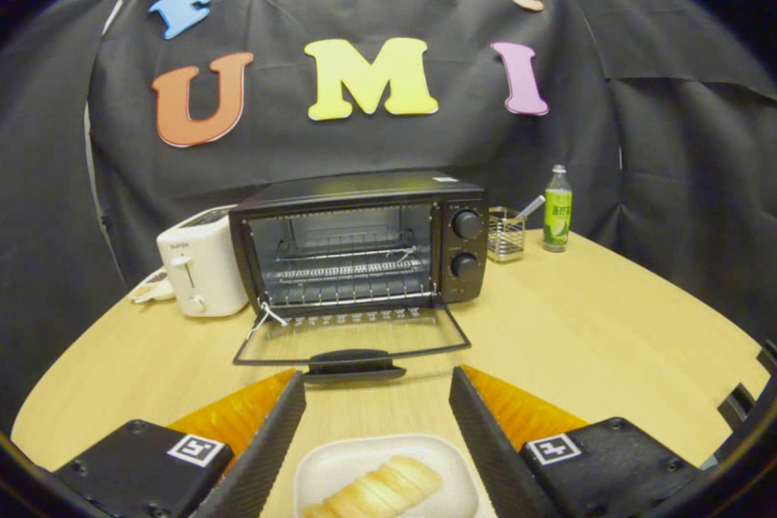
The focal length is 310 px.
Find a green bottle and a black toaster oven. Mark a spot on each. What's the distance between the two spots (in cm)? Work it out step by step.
Green bottle: pixel (557, 196), depth ≈ 54.7 cm
Black toaster oven: pixel (360, 246), depth ≈ 54.2 cm
Offset in the image plane ≈ 41.8 cm
Depth offset = 54.7 − 54.2 = 0.5 cm
Total distance = √(offset in the image plane² + depth offset²) = √(41.8² + 0.5²) = 41.8 cm
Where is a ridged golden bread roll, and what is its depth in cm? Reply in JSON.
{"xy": [390, 489], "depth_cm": 15.2}
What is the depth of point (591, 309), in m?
0.36
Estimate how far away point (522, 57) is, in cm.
67.6
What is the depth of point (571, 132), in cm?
78.1
